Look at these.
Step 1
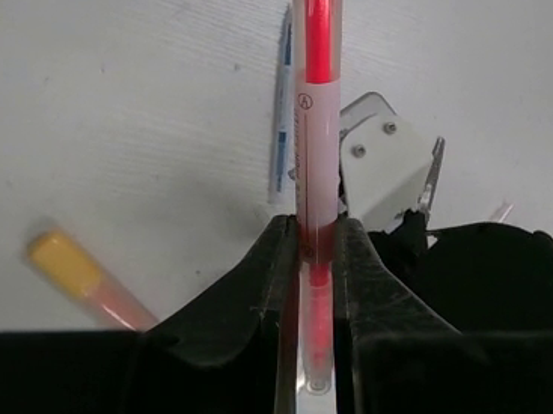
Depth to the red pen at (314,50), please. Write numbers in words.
twelve centimetres

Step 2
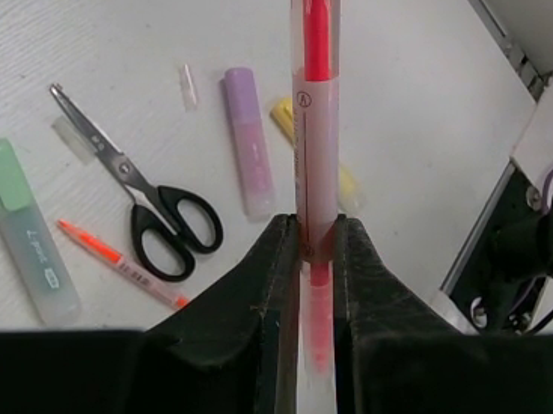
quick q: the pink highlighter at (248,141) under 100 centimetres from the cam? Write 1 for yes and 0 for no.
1

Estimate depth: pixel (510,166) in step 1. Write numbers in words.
fifty-one centimetres

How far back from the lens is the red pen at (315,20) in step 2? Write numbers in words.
eleven centimetres

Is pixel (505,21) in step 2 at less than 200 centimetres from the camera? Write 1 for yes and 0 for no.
1

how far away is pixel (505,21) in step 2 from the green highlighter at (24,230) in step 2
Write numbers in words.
sixty-five centimetres

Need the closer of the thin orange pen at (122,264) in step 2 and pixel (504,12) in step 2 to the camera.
the thin orange pen at (122,264) in step 2

